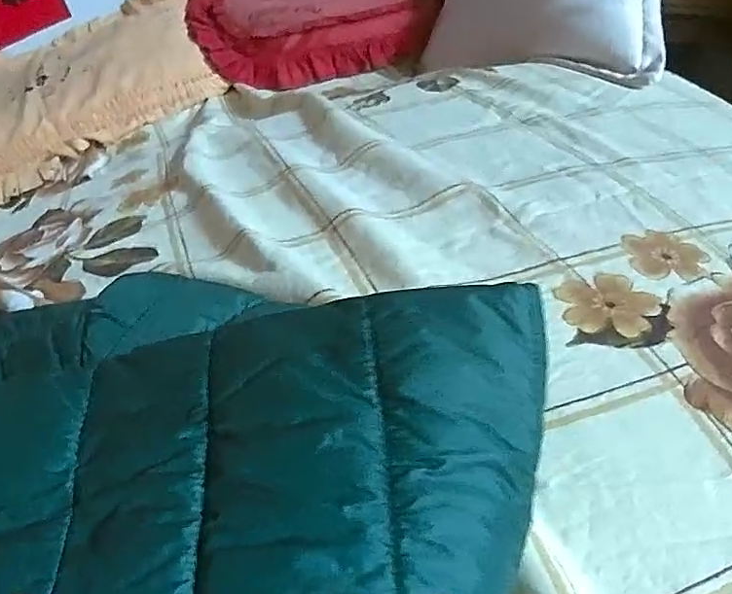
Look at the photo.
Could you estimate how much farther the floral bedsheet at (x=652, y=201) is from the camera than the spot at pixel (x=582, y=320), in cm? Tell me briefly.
My estimate is 8.4cm.
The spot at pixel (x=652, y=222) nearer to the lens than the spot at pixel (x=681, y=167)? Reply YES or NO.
YES
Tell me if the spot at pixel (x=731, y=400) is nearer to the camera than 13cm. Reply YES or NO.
NO
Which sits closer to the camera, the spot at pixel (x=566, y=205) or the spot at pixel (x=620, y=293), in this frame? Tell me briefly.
Looks like the spot at pixel (x=620, y=293).
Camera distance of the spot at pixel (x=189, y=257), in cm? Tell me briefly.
Close to 40.1cm.
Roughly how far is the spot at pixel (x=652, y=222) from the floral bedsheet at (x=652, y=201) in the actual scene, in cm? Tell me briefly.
Approximately 2.8cm.
